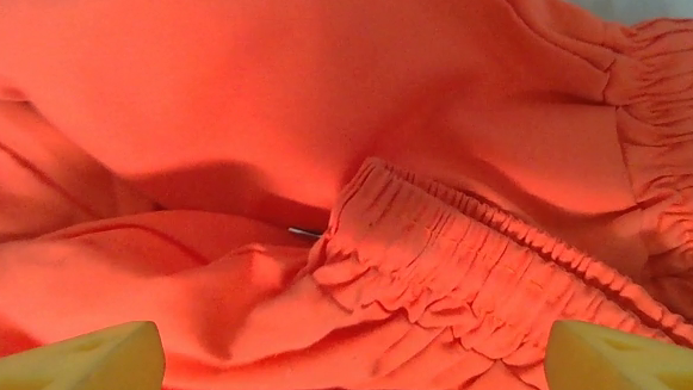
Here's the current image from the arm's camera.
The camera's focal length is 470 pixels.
**Question:** what's the side-to-side gap from the fingers to the cloth @ (507,161)
Answer in cm.
**Answer:** 6 centimeters right

**Question:** Distance the end effector must still advance to draw level with the cloth @ (507,161)? Answer in cm.
**Answer:** 9 centimeters

